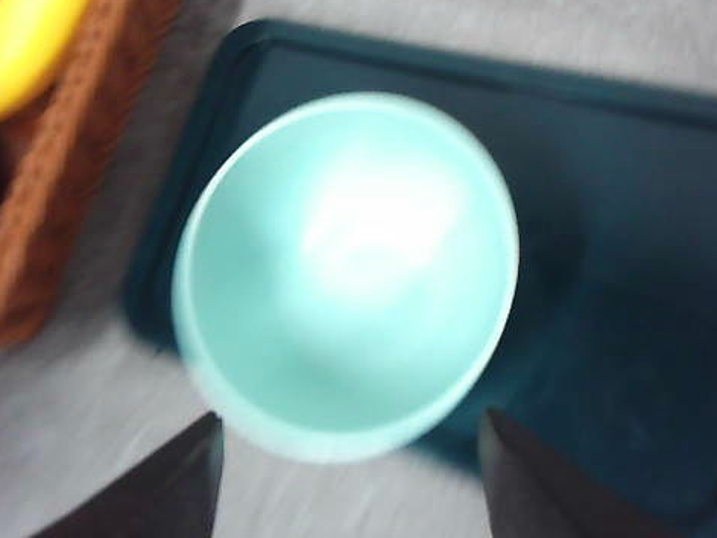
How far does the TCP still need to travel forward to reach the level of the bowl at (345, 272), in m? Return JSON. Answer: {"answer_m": 0.162}
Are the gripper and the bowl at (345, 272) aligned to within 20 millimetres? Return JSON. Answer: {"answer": false}
